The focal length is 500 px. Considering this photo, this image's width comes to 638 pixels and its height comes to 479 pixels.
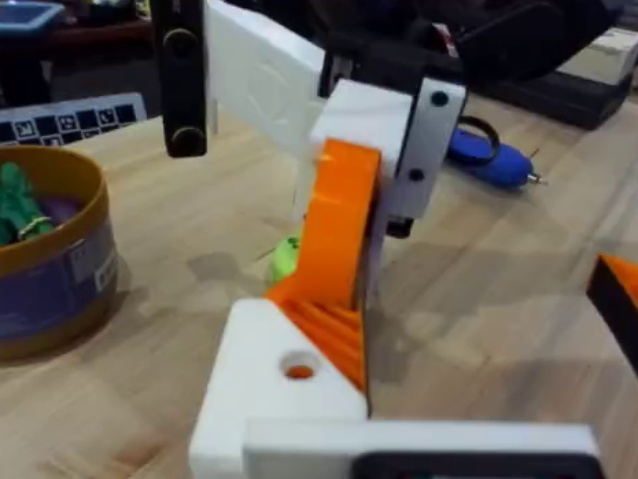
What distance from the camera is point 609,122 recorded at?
2.464 feet

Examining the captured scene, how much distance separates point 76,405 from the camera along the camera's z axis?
332 mm

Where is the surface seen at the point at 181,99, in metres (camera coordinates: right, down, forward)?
(-0.081, -0.084, 0.308)

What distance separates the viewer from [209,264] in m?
0.450

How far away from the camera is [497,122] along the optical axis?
2.397 ft

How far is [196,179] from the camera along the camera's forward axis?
0.567m

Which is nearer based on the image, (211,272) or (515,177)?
(211,272)

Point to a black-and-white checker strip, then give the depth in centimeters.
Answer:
(39,124), 147.2 centimeters

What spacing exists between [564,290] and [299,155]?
0.960 feet

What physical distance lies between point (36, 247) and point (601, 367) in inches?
15.53

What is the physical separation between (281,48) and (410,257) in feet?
0.853

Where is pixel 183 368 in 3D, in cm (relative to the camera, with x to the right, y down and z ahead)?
(-9.4, 9.0, 35.7)

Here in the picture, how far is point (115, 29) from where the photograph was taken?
1446 mm

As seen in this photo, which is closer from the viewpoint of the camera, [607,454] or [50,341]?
[607,454]

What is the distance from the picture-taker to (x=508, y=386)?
13.59 inches

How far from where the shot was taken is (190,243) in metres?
0.473

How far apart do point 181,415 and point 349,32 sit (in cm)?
25.0

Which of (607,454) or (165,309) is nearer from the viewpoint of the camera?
(607,454)
